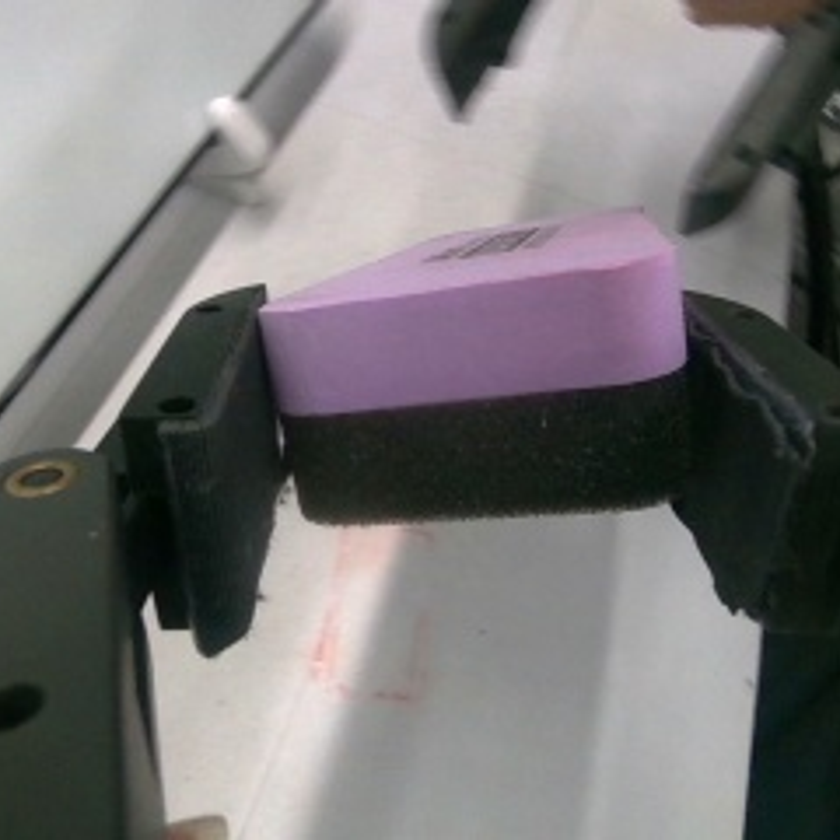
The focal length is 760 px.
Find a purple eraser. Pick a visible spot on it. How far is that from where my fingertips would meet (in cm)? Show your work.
Where the fingertips would meet: at (453, 387), depth: about 10.8 cm
Purple eraser: at (516, 309), depth: about 9.0 cm
Ahead = object depth - fingertip depth = 9.0 - 10.8 = -1.8 cm
Right of the fingertips: about 0.7 cm
Down from the fingertips: about -0.8 cm
Distance = sqrt(ahead^2 + right^2 + down^2) = sqrt((-1.8)^2 + 0.7^2 + (-0.8)^2) = 2.1 cm
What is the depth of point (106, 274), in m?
0.20
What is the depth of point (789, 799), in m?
0.18
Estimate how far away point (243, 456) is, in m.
0.09
